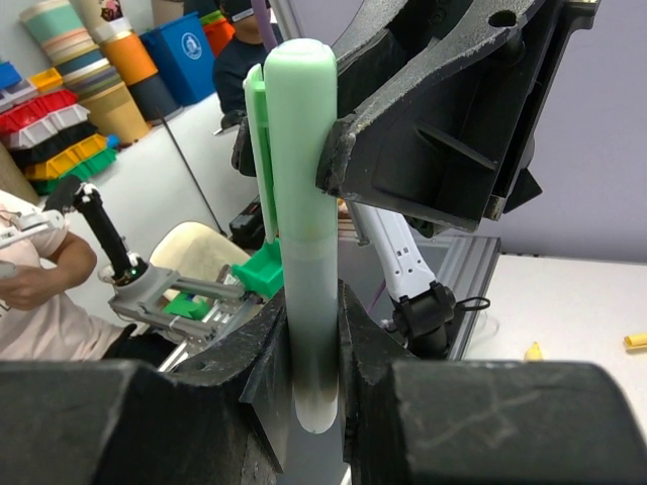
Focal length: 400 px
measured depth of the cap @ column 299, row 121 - 77 millimeters.
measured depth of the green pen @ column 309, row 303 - 105 millimeters.
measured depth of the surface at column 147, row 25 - 2401 millimeters.
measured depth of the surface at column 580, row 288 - 659 millimeters.
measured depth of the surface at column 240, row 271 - 913 millimeters.
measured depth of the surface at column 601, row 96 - 573 millimeters.
